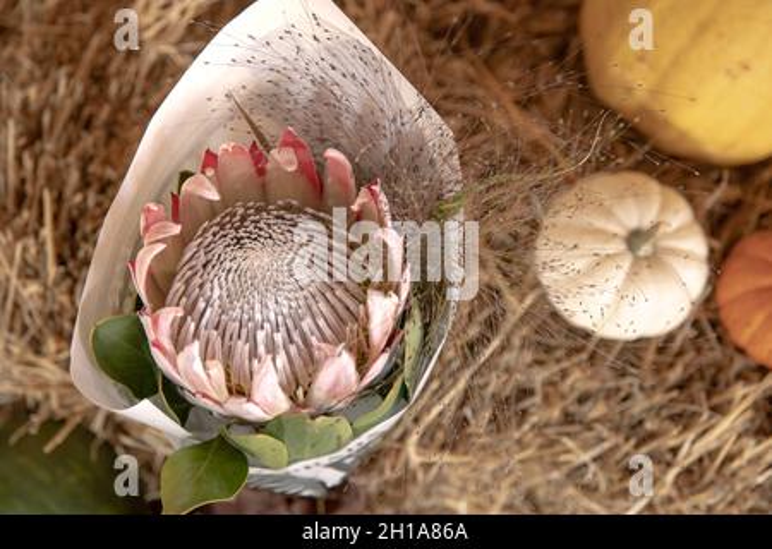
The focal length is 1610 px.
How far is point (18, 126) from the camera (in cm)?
97.1
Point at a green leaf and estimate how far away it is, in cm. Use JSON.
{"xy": [412, 345], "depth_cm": 77.1}
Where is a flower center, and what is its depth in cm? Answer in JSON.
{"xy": [265, 290], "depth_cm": 74.9}
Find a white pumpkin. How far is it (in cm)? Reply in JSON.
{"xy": [621, 256], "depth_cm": 94.5}
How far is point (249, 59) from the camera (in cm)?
79.4
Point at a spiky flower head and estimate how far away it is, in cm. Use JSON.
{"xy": [265, 283], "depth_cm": 74.9}
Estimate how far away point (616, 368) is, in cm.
99.0
